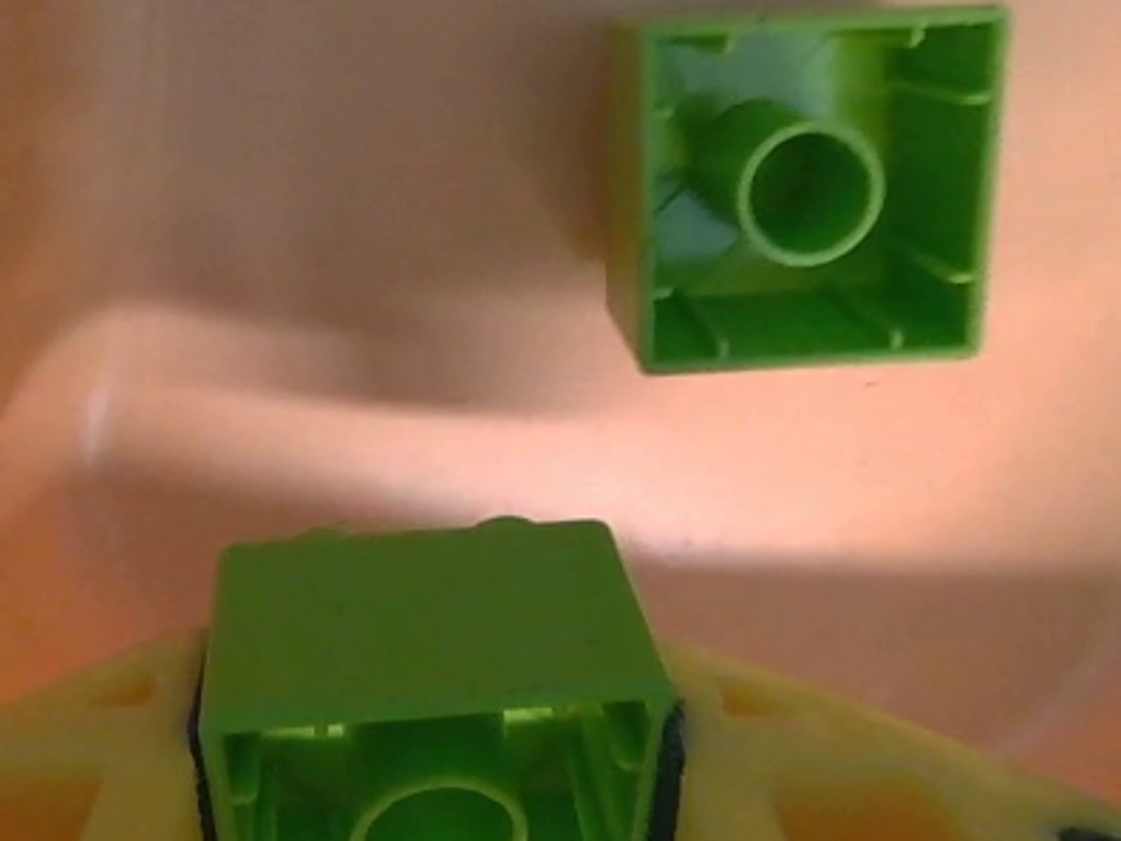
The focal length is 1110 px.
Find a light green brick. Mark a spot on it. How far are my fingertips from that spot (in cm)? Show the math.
Where the fingertips would meet: at (439, 703), depth: about 9.3 cm
Light green brick: at (434, 740), depth: about 8.1 cm
Ahead = object depth - fingertip depth = 8.1 - 9.3 = -1.2 cm
Right of the fingertips: about -0.1 cm
Down from the fingertips: about -0.2 cm
Distance = sqrt(ahead^2 + right^2 + down^2) = sqrt((-1.2)^2 + (-0.1)^2 + (-0.2)^2) = 1.2 cm
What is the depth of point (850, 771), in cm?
6.9
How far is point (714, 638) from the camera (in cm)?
13.5
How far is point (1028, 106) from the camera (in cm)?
11.8
